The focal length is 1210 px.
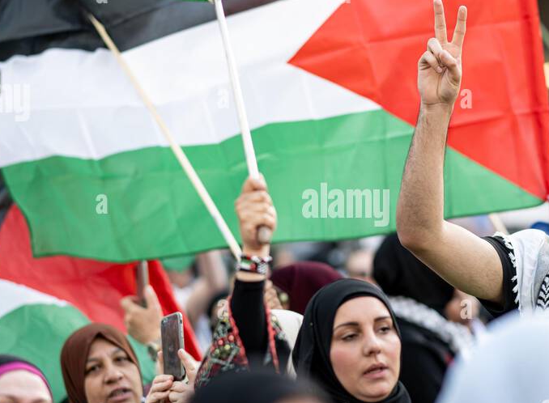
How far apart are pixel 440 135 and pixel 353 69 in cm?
150

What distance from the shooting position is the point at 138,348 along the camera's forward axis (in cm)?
533

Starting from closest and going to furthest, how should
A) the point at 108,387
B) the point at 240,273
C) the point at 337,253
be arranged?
the point at 240,273 < the point at 108,387 < the point at 337,253

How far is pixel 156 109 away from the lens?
4.99 m

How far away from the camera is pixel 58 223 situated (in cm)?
516

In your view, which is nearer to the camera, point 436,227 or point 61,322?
point 436,227

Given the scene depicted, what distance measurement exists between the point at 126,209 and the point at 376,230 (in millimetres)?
1100

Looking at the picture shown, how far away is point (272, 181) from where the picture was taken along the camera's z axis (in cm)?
480

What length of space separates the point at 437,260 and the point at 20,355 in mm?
2464

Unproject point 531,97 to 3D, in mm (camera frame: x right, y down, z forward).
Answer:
(1013, -411, 4731)

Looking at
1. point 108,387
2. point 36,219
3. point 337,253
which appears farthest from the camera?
point 337,253

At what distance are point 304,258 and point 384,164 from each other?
598cm

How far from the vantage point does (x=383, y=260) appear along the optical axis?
537 centimetres

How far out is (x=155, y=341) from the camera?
5.10 meters

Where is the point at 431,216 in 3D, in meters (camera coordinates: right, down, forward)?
(0.43, 0.04, 3.33)

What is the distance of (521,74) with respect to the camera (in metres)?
4.75

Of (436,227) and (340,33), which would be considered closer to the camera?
(436,227)

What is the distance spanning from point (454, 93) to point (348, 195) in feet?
4.51

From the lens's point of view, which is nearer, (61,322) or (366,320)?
(366,320)

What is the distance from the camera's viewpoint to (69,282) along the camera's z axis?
17.7ft

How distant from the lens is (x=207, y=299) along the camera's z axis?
6.77m

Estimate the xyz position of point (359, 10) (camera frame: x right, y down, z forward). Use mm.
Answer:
(340, -764, 4861)

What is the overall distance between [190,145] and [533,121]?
1375 mm
